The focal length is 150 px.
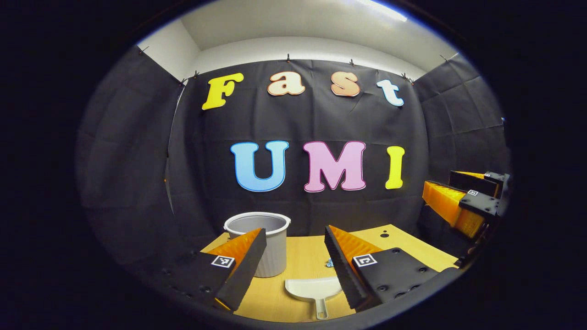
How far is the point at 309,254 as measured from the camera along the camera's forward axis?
21.96 inches

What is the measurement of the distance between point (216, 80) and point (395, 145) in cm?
140.3

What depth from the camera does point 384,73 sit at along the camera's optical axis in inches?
33.81

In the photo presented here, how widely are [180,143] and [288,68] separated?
3.177ft

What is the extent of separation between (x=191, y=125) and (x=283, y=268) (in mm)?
1059

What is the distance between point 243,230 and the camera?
46.7 cm

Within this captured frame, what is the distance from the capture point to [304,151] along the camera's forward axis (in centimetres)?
79.6

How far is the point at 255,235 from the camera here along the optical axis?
0.409 ft

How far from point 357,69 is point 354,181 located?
3.389 feet

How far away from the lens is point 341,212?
790 mm

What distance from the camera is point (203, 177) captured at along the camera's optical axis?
786mm

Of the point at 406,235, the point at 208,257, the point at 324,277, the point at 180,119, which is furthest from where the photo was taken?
the point at 180,119

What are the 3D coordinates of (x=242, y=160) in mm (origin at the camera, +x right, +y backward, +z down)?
(-282, -791, -46)

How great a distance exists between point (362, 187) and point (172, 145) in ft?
4.180

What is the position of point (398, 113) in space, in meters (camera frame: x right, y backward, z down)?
(0.783, -0.812, -0.460)

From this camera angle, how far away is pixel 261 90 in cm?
82.0

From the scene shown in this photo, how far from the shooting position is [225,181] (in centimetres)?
79.5

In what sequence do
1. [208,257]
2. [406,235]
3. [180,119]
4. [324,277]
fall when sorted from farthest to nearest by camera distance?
1. [180,119]
2. [406,235]
3. [324,277]
4. [208,257]

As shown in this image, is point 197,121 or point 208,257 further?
point 197,121

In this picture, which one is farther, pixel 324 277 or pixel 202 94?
pixel 202 94

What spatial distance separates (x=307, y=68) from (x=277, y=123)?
55.8cm

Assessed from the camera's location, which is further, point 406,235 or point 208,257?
point 406,235

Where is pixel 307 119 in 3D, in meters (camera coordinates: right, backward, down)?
(0.082, -0.805, -0.316)
